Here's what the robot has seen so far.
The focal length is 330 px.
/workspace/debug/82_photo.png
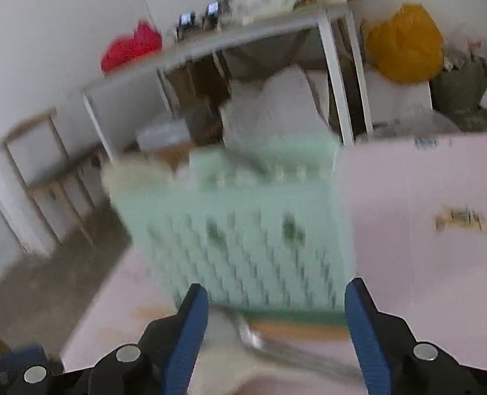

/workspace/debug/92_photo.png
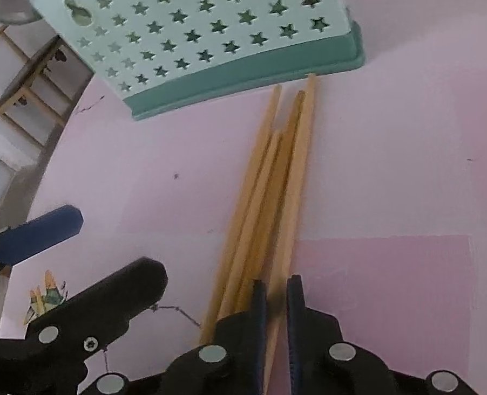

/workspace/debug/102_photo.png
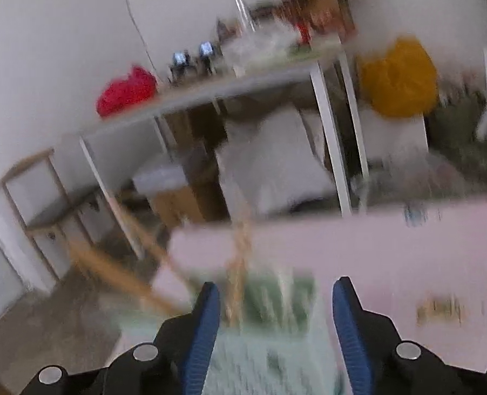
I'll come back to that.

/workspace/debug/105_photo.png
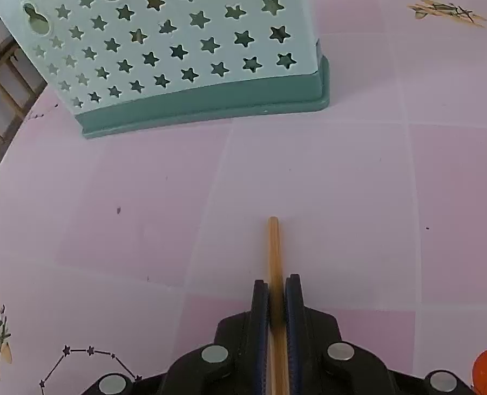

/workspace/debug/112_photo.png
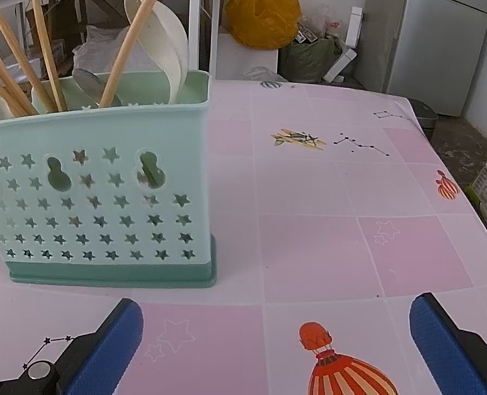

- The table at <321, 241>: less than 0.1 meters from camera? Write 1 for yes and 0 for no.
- 0
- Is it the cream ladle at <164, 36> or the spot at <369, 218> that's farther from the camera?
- The spot at <369, 218> sits farther back.
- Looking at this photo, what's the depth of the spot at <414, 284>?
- Looks like 0.241 meters.
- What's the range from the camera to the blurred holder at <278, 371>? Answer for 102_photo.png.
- Approximately 0.233 meters.
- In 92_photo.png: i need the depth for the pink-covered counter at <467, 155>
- It's about 0.121 meters away.
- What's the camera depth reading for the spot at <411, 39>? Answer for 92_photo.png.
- About 0.171 meters from the camera.
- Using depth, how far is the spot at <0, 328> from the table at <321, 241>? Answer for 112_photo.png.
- That's roughly 0.279 meters.
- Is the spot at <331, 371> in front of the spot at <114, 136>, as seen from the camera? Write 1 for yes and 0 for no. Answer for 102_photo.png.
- 1
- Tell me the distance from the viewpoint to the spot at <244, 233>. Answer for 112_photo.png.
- 0.287 meters.
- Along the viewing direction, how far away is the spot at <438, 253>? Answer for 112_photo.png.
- Approximately 0.269 meters.
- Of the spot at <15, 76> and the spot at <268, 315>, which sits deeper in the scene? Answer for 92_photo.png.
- The spot at <15, 76> lies farther out.
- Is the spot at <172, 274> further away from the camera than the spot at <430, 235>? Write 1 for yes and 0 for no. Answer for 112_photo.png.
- 0
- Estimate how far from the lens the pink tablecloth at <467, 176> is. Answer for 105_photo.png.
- Roughly 0.129 meters.
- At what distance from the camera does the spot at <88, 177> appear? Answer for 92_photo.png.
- That's 0.249 meters.
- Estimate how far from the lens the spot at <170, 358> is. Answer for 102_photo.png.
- The depth is 0.079 meters.
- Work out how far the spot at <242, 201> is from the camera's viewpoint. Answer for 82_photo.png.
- Estimated at 0.207 meters.
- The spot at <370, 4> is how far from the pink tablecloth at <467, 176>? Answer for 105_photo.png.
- About 0.195 meters apart.
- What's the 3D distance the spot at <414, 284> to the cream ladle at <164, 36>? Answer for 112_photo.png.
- It comes to 0.254 meters.
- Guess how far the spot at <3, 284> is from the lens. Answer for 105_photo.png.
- Estimated at 0.178 meters.
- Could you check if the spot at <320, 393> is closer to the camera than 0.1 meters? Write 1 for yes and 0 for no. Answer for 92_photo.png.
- 1
